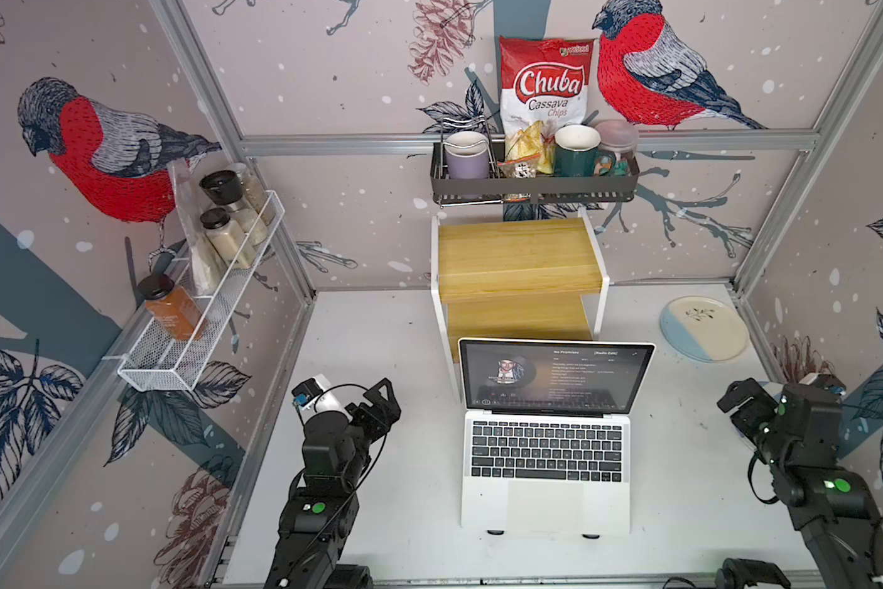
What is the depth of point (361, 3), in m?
0.793
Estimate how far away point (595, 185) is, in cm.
88.6
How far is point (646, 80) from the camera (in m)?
0.896
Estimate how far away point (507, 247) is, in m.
0.839
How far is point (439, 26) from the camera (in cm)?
82.2
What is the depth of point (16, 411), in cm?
53.2
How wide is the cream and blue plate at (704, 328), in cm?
21.4
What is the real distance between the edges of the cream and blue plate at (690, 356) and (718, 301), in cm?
19.3
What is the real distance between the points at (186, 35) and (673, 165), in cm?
97.9
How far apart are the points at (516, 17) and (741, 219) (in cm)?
73.3
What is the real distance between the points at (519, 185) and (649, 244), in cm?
51.6
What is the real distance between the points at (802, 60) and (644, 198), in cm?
38.5
